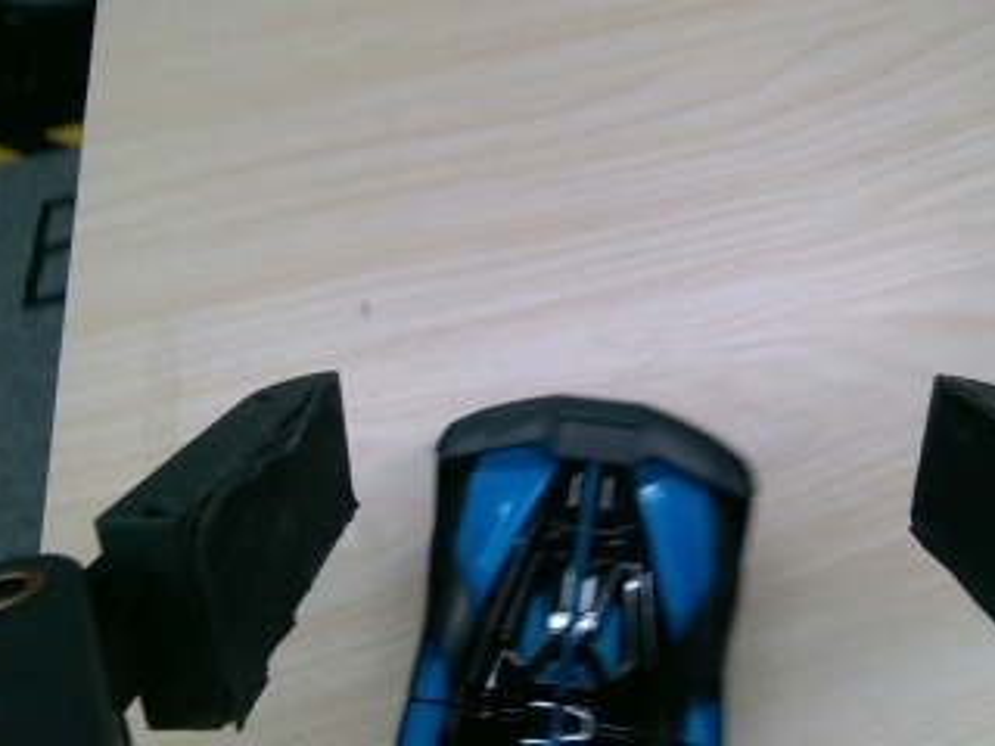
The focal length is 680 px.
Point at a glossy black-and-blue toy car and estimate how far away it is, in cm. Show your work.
Pixel: (592, 505)
Endpoints: (430, 563), (736, 602)
Size in pixels = sqrt((736 - 430)^2 + (602 - 563)^2) = 308 px
Actual size: about 6.3 cm
Distance from the camera = focal length * actual size / size in pixels = 680 * 6.3 / 308 = 13.9 cm
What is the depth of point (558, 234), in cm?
21.3
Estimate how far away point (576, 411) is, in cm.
14.9
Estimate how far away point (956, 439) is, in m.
0.09
